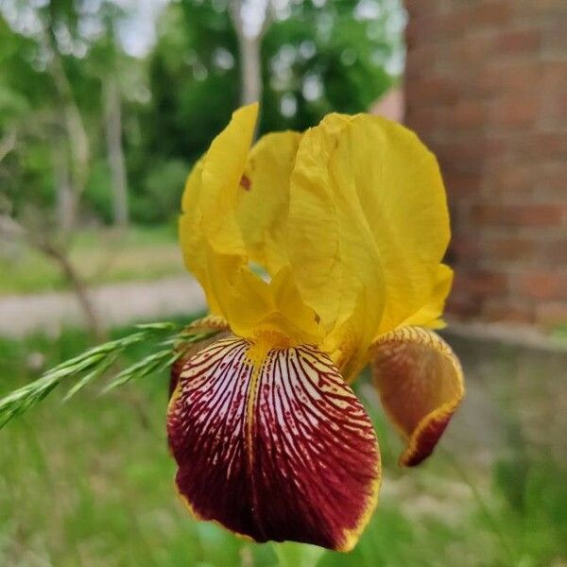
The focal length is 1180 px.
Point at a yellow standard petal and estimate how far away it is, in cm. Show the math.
Location: (368, 231)
Opposite edges: (358, 369), (360, 114)
Apparent span = √((360 - 358)² + (369 - 114)²) = 255 px
Actual span ≈ 7.4 cm
Distance = focal length · actual span / apparent span = 1180 · 7.4 / 255 = 34.2 cm
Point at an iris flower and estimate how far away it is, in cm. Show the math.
Location: (311, 323)
Opposite edges: (281, 539), (337, 115)
Apparent span = √((337 - 281)² + (539 - 115)²) = 428 px
Actual span ≈ 12.2 cm
Distance = focal length · actual span / apparent span = 1180 · 12.2 / 428 = 33.6 cm
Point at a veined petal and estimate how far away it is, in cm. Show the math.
Location: (273, 444)
Opposite edges: (184, 367), (364, 524)
Apparent span = √((364 - 184)² + (524 - 367)²) = 239 px
Actual span ≈ 6.3 cm
Distance = focal length · actual span / apparent span = 1180 · 6.3 / 239 = 31.1 cm
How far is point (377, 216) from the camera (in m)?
0.34
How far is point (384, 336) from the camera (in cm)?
36.1
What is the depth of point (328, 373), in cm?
32.5
